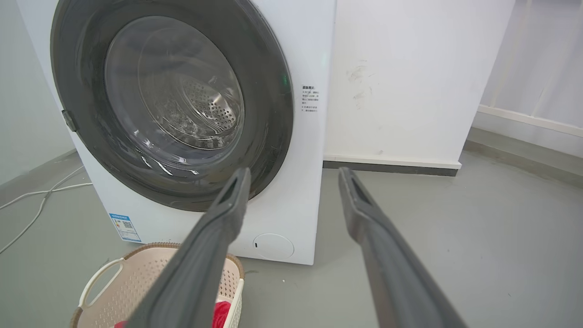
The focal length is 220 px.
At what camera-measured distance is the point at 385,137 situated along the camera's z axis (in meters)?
1.053

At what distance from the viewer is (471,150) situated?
1.322 meters

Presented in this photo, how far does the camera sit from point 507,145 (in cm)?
126.0

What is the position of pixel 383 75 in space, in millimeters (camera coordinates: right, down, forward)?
(394, -362, 929)

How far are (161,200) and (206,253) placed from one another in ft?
1.832

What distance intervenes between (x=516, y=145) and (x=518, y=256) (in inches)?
35.31

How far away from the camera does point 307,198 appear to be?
52.9 cm

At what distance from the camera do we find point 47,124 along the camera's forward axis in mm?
1069

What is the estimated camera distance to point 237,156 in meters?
0.475

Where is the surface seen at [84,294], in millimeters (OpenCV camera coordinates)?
(-403, 261, 427)

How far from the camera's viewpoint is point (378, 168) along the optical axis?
1.126 meters

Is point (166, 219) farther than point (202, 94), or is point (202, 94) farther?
point (166, 219)

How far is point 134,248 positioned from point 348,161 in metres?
0.933

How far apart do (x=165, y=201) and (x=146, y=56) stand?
324 millimetres

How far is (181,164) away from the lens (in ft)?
1.785

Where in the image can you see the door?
[171, 100]

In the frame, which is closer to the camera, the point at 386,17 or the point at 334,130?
the point at 386,17

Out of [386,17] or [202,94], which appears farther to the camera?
[386,17]
